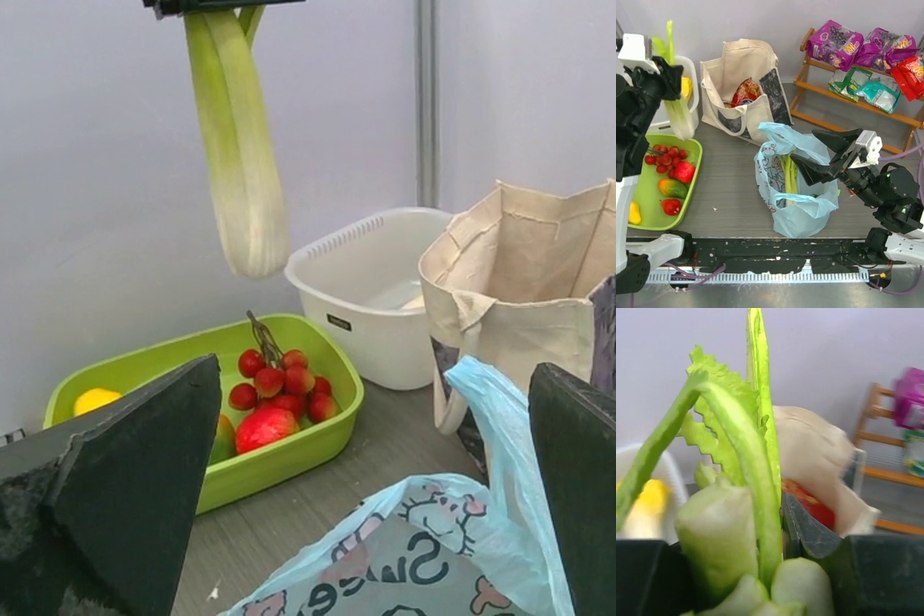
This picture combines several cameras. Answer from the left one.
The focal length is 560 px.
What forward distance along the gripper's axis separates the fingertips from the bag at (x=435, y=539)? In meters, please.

~0.041 meters

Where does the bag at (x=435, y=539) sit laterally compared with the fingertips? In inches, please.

1.7 inches right

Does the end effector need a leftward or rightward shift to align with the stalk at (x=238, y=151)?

left

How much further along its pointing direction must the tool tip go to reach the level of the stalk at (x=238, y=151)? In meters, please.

~0.259 meters

